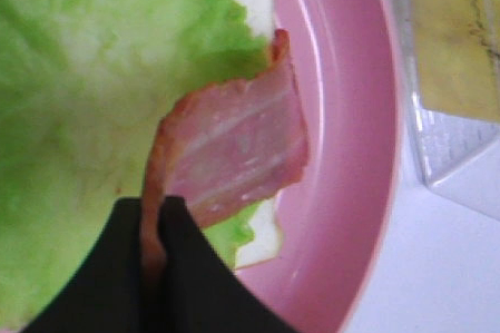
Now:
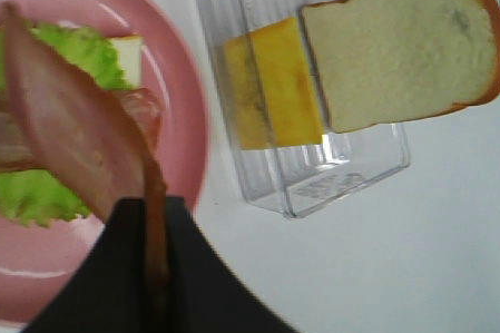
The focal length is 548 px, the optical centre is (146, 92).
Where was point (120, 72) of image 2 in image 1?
[238, 11]
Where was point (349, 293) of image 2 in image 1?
out of view
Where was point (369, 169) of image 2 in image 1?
out of view
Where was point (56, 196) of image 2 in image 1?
hidden
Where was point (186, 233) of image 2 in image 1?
on the gripper
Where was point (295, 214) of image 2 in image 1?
out of view
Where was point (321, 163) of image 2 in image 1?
out of view
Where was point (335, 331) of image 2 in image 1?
out of view
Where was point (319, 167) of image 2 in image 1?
out of view
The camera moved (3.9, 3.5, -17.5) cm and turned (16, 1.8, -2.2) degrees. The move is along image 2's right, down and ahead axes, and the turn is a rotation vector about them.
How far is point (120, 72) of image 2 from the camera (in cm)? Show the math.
In image 1: (238, 11)
Lens distortion: small
Without the rotation = (238, 11) rotated by (-16, -1.8, 2.2) degrees = (220, 168)
Disparity in x = 220 − 120 = 100 px
Pixels from centre = 220 − 146 = 74 px
Depth = (focal length × move right − pixels from centre × move ahead) / disparity = (548 × 3.9 − 74 × (-17.5)) / 100 = (2137.2 − (-1295)) / 100 = 3432.2 / 100 = 34.3 cm
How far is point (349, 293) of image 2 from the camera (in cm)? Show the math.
In image 1: out of view, so can't triangulate
Depth ≈ 45.2 cm
